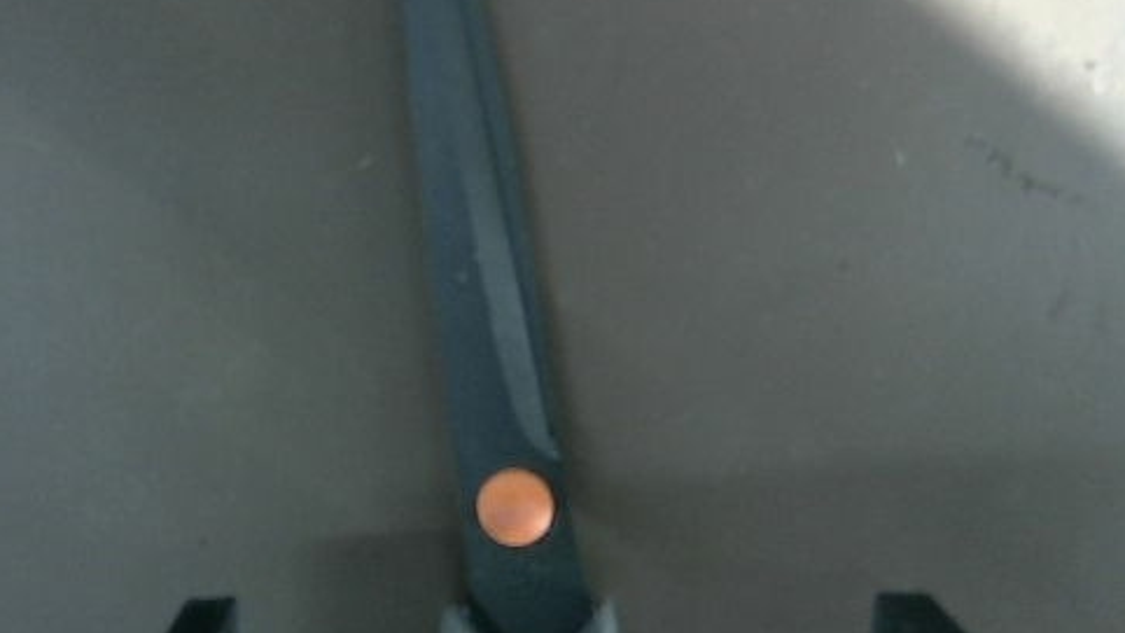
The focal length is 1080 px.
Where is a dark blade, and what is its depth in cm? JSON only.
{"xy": [530, 592], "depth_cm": 13.2}
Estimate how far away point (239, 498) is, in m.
0.138
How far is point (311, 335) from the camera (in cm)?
13.5
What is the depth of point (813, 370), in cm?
13.1
